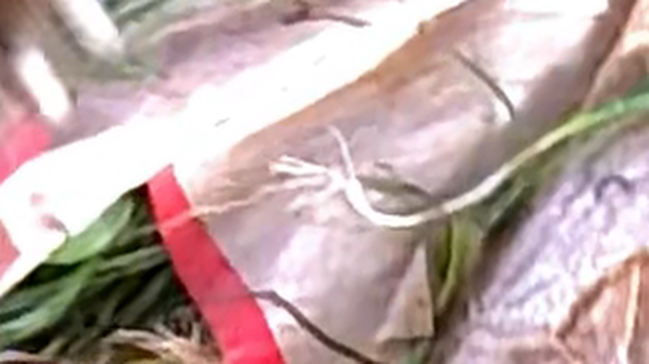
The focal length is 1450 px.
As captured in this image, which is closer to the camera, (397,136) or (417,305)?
(417,305)

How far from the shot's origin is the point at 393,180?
28.34 inches

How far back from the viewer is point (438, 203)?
28.10 inches

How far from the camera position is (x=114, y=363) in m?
0.66

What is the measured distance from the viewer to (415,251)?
2.268 ft

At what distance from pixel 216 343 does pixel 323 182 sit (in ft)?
0.33

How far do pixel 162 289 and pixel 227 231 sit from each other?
42 mm

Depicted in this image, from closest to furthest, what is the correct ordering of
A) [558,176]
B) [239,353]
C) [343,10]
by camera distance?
[239,353] < [558,176] < [343,10]

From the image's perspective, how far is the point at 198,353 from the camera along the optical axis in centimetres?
65.7

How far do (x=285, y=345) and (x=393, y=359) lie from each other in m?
0.05

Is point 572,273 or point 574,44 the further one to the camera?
point 574,44

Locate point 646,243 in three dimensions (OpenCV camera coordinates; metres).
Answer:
(0.144, 0.028, 0.652)

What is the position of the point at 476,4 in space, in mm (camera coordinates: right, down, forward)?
(88, -102, 835)

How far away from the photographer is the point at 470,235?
697 millimetres

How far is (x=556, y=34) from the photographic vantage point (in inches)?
32.72

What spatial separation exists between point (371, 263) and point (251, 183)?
7.7 centimetres

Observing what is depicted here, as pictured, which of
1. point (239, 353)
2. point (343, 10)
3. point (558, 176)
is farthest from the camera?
point (343, 10)

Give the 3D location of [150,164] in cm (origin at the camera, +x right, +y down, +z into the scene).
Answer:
(-8.6, -0.9, 71.7)

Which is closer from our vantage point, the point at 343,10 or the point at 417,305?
the point at 417,305

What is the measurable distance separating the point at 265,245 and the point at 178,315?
0.05 metres

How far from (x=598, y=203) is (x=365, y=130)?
0.420 feet

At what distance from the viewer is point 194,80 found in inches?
29.43

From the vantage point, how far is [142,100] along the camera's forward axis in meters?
0.73
